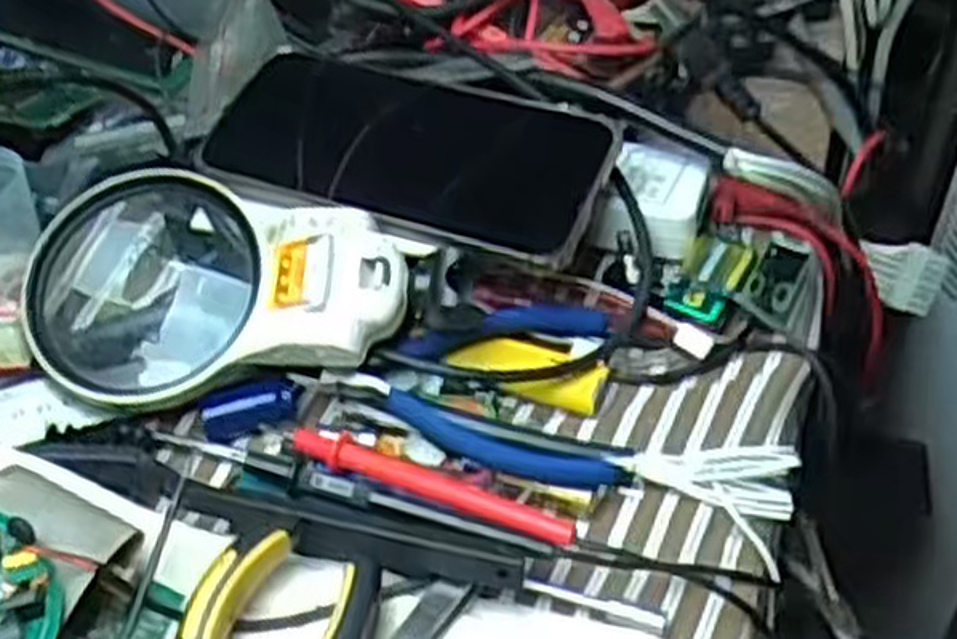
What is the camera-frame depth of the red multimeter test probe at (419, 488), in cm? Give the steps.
Opposite edges: (290, 435), (577, 537)
Actual size across the line of sight ≈ 10.3 cm
Apparent size = √((577 - 290)² + (537 - 435)²) = 305 px
Focal length ≈ 1220 px
Depth = focal length × actual size / apparent size = 1220 × 10.3 / 305 = 41.2 cm
